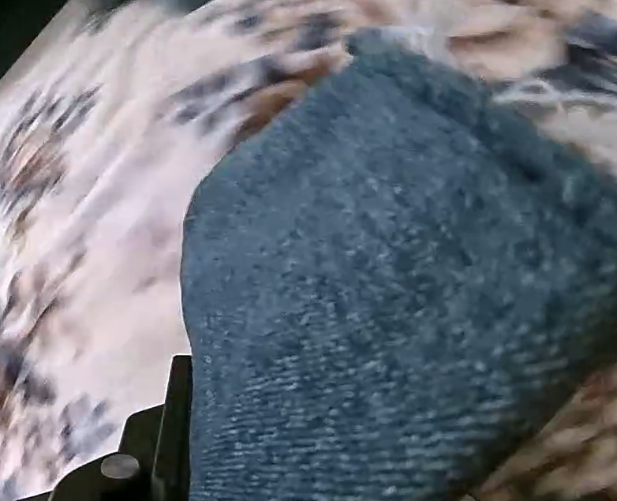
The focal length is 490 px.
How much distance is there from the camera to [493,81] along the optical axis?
31.9cm

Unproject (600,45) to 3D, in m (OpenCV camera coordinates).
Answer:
(0.227, -0.147, 0.293)

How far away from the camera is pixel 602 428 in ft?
0.708

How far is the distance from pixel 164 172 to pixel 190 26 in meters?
0.190

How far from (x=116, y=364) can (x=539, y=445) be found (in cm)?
31.4

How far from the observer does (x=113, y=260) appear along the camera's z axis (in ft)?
1.325

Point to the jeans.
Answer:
(373, 301)

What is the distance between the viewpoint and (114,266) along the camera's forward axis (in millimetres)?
401

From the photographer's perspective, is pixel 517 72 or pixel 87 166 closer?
pixel 517 72

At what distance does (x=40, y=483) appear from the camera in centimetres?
35.2

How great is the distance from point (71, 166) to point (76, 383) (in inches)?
9.67

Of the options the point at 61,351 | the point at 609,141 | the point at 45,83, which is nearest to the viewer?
the point at 609,141

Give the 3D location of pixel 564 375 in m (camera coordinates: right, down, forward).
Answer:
(0.032, 0.015, 0.052)

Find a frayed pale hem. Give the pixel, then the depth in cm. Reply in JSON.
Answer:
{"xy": [610, 120], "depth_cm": 27.5}

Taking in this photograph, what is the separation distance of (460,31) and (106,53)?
429 millimetres

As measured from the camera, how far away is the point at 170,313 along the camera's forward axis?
35.7 cm

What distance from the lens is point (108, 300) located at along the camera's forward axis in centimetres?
39.0

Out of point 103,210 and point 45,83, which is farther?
point 45,83

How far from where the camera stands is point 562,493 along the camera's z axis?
0.211 m
